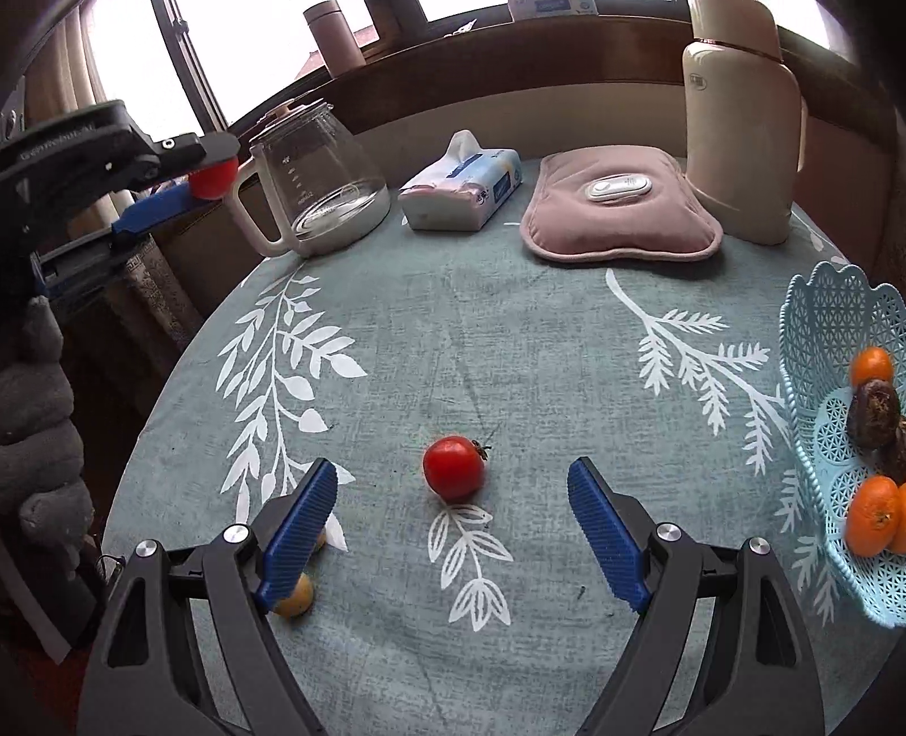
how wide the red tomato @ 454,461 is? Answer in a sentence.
From the image, the width of the red tomato @ 454,461 is estimated at 1.1 inches.

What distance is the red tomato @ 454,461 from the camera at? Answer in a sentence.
Looking through the camera, the red tomato @ 454,461 is about 6.1 inches away.

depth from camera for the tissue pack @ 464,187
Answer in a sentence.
The distance between the camera and the tissue pack @ 464,187 comes out to 12.0 inches.

